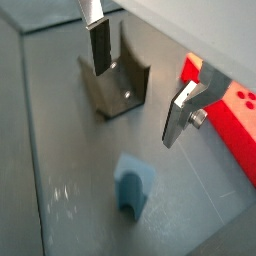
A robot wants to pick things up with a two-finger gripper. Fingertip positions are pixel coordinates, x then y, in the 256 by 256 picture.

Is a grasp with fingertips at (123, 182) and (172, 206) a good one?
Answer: No

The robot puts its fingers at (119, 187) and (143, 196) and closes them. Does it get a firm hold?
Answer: No

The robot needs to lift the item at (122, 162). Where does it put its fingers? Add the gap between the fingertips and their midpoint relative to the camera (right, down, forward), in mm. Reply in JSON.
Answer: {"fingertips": [[124, 215], [140, 157]], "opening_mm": 58, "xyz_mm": [10, 50, 186]}

